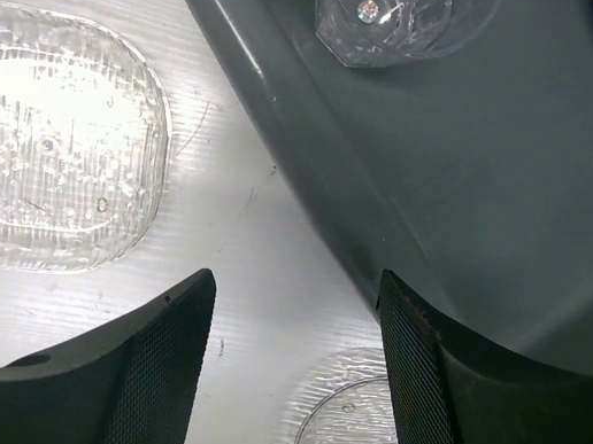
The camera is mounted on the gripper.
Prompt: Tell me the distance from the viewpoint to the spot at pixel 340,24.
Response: The spot at pixel 340,24 sits 26.3 cm from the camera.

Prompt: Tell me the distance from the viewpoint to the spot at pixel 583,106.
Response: The spot at pixel 583,106 sits 31.0 cm from the camera.

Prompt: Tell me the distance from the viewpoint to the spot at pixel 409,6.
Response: The spot at pixel 409,6 sits 27.4 cm from the camera.

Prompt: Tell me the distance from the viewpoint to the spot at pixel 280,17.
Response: The spot at pixel 280,17 sits 27.1 cm from the camera.

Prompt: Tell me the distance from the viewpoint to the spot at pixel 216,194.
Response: The spot at pixel 216,194 sits 28.8 cm from the camera.

